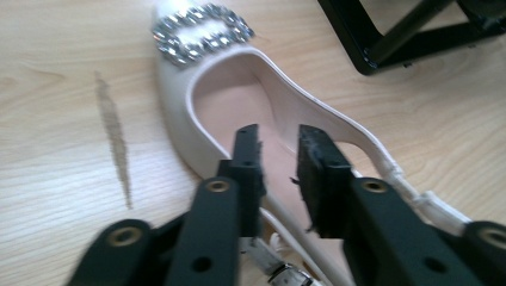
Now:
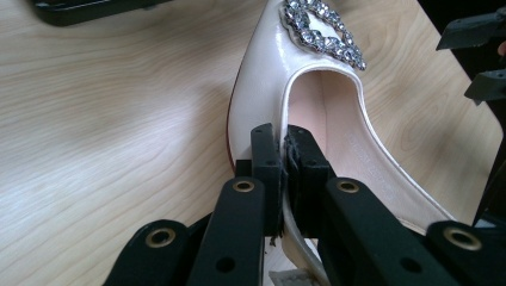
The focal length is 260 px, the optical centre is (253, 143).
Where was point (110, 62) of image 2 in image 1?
[392, 101]
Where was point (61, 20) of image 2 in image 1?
[372, 73]
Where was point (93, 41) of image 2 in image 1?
[383, 86]
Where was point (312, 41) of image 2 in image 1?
moved
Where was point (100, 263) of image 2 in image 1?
hidden
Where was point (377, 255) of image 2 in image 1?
on the gripper
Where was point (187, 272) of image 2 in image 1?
on the gripper
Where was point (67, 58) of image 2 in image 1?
[372, 96]
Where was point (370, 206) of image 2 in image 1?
on the gripper
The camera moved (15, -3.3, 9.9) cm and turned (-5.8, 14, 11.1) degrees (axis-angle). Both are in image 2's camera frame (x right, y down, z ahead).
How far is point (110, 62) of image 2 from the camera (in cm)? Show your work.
Match in image 1: (392, 101)
Lens distortion: small
With the camera's turn undone = (392, 101) rotated by (5.8, -14, -11.1) degrees = (309, 60)
Parallax in x = 309 - 110 = 199 px
Pixels from centre = 309 - 253 = 56 px
Depth = (focal length · move right - pixels from centre · move ahead) / parallax = (260 · 15 - 56 · 9.9) / 199 = (3900 - 554.4) / 199 = 3345.6 / 199 = 16.8 cm
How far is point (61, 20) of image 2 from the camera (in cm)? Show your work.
Match in image 1: (372, 73)
Lens distortion: small
With the camera's turn undone = (372, 73) rotated by (5.8, -14, -11.1) degrees = (288, 35)
Parallax in x = 288 - 61 = 227 px
Pixels from centre = 288 - 253 = 35 px
Depth = (focal length · move right - pixels from centre · move ahead) / parallax = (260 · 15 - 35 · 9.9) / 227 = (3900 - 346.5) / 227 = 3553.5 / 227 = 15.7 cm
